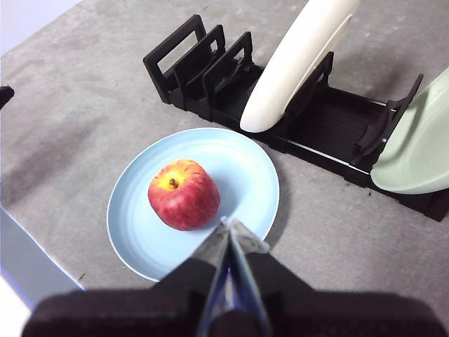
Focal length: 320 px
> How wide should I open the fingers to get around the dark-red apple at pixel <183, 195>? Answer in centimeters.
7 centimeters.
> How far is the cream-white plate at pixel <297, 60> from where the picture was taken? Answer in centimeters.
26 centimeters.
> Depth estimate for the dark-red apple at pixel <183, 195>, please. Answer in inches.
12 inches.
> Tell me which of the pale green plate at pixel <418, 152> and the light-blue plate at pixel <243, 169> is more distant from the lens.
The light-blue plate.
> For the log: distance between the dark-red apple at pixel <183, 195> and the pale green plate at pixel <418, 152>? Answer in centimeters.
25 centimeters.
